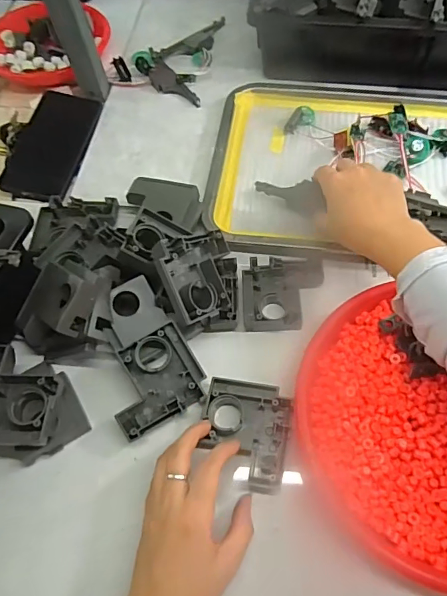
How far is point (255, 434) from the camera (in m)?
0.376
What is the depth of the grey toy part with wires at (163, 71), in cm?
63.7
